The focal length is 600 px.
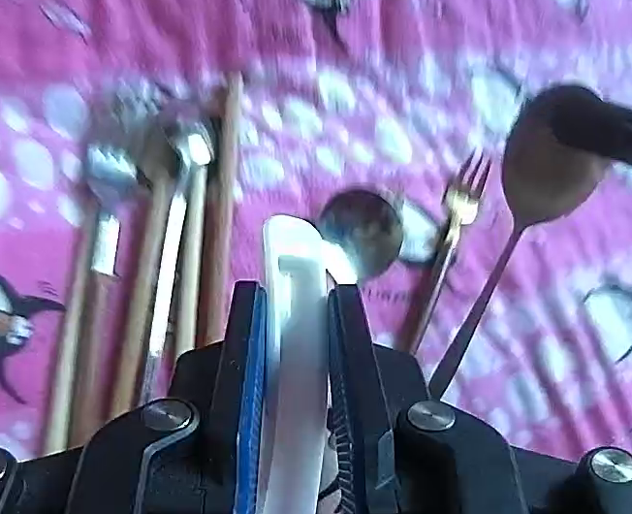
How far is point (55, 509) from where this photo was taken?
7.0cm

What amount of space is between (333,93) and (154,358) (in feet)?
0.501

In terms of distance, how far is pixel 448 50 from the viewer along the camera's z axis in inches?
11.92

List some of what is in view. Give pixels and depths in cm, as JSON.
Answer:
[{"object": "gold fork", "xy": [457, 227], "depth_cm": 28.5}, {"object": "pink penguin cloth", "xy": [495, 33], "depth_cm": 31.6}, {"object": "long spoon", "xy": [544, 169], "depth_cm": 16.9}, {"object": "round metal spoon", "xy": [364, 229], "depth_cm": 26.7}]

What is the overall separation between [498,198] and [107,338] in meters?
0.206

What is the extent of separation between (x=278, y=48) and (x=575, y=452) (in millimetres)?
235

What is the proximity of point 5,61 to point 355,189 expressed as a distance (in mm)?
166

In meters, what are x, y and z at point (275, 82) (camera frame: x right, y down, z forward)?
(-0.019, -0.081, 0.270)

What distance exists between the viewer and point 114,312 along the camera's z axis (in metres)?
0.215

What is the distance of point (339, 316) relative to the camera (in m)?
0.111

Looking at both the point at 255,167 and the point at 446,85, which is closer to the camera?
the point at 255,167

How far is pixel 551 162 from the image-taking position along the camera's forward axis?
168 mm

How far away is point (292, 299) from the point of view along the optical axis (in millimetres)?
128

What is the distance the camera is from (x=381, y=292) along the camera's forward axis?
25.7 centimetres

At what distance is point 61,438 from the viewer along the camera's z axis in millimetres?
189

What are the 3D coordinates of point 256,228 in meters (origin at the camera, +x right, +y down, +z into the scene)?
(-0.025, -0.012, 0.250)

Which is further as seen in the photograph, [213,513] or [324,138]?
[324,138]

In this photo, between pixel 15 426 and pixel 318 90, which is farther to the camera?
pixel 318 90
